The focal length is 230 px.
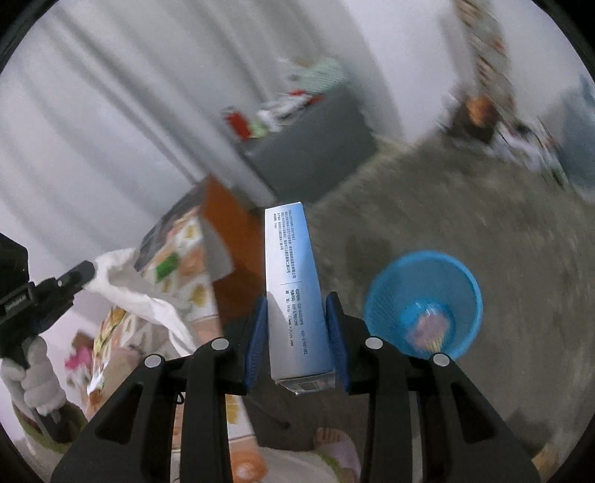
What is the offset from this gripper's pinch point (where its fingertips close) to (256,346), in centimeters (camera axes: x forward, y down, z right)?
(-4.4, 0.4, -1.7)

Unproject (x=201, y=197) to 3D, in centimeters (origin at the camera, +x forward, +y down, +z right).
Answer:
(78.3, -17.8, -34.5)

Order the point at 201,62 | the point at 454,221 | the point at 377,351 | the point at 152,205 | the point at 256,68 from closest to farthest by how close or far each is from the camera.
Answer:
1. the point at 377,351
2. the point at 454,221
3. the point at 201,62
4. the point at 256,68
5. the point at 152,205

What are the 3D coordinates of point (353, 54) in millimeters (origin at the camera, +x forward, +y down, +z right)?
(727, -849, 256)

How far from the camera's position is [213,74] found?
827 millimetres

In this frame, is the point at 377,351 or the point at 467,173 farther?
the point at 467,173

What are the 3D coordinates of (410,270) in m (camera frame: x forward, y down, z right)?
(0.486, 0.057, 0.268)

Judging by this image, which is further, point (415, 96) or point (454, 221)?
point (415, 96)

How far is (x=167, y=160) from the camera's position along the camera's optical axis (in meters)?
0.877

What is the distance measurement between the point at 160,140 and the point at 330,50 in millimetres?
869

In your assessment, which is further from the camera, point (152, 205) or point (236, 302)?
point (152, 205)

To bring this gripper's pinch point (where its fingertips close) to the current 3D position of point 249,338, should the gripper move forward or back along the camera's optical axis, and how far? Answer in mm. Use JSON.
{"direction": "back", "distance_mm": 45}

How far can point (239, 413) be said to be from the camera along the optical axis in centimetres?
23.0

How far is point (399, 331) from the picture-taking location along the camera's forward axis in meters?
0.543

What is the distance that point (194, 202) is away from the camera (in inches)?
31.66

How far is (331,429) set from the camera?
48.8cm

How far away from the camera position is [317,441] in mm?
475

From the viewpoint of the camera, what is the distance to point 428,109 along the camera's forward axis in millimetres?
871

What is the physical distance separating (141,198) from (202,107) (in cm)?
56.9

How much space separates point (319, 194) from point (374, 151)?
37.4cm

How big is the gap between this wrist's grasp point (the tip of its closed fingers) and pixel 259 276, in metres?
0.649

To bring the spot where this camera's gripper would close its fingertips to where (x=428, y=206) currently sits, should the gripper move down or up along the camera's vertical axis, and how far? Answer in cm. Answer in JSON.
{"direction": "up", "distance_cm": 18.5}

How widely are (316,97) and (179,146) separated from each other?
0.645 meters

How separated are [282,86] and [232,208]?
0.719m

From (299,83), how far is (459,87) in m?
0.901

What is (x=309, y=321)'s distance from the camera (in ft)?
0.356

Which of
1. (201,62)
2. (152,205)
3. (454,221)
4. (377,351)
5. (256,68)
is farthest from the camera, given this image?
(152,205)
